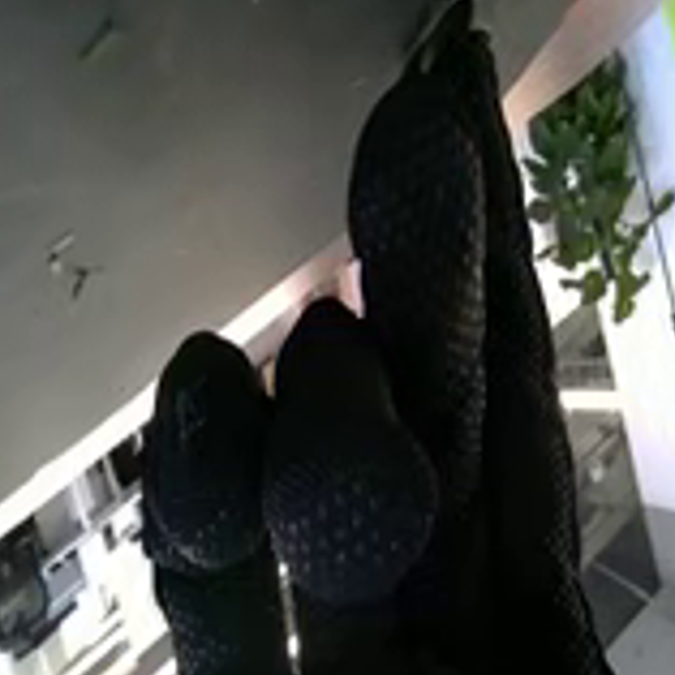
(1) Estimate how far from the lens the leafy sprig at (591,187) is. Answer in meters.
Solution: 2.47
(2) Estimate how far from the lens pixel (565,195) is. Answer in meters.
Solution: 2.60
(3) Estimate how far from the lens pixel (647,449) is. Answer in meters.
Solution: 2.96
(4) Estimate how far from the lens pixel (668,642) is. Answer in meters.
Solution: 2.74
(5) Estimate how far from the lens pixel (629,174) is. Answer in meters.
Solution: 2.39
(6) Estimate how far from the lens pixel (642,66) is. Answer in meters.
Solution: 2.30
